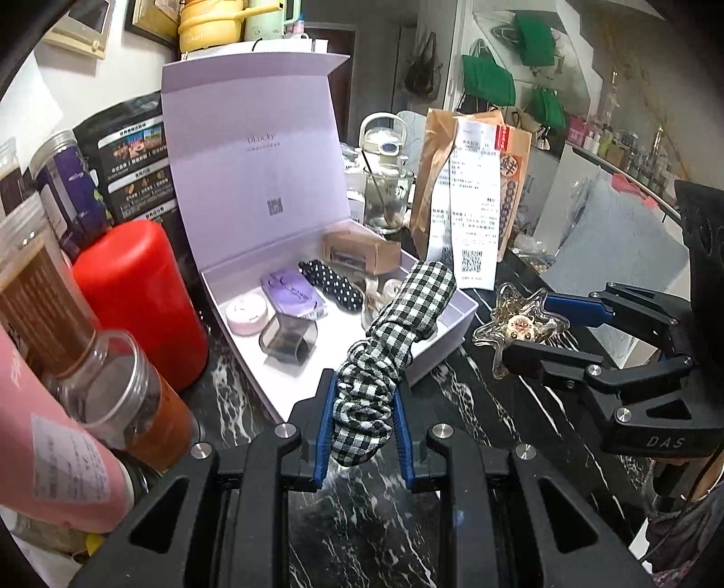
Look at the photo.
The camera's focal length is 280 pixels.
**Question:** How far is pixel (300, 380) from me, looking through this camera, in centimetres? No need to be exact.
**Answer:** 26 centimetres.

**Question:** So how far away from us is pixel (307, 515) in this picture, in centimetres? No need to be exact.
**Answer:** Estimated at 17 centimetres.

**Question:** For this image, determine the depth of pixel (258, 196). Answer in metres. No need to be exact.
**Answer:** It's about 0.29 metres away.

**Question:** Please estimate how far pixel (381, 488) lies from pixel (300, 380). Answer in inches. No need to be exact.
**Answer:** Around 5 inches, point to point.

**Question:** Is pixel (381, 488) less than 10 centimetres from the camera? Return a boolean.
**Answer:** False

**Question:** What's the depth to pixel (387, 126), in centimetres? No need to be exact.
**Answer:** Close to 47 centimetres.

